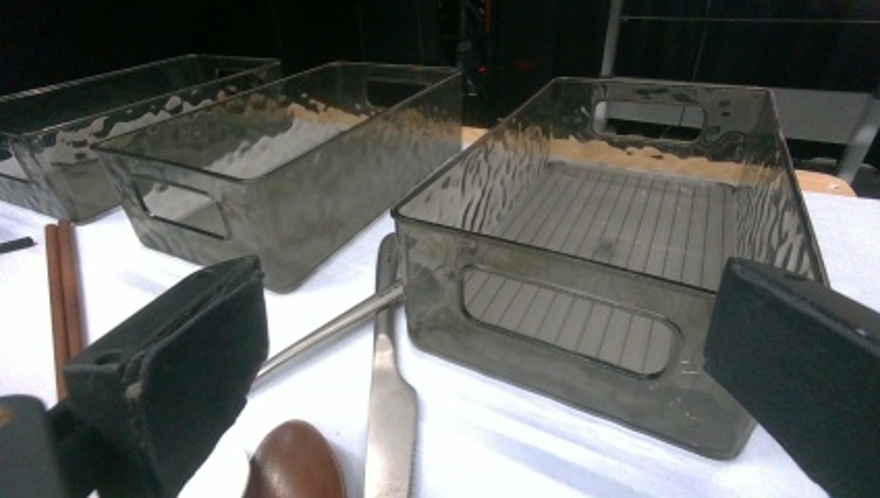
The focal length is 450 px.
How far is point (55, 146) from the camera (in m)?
0.332
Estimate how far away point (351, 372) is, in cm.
22.2
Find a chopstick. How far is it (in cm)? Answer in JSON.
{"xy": [59, 233], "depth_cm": 33.9}
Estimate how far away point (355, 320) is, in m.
0.240
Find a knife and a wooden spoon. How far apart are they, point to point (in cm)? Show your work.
Knife: pixel (393, 393), depth ≈ 20.3 cm
Wooden spoon: pixel (295, 465), depth ≈ 16.3 cm
Difference in the image plane ≈ 3.4 cm
Depth difference = 20.3 - 16.3 = 4.0 cm
Straight-line distance = sqrt(difference in the image plane^2 + depth difference^2) = sqrt(3.4^2 + 4.0^2) = 5.2 cm
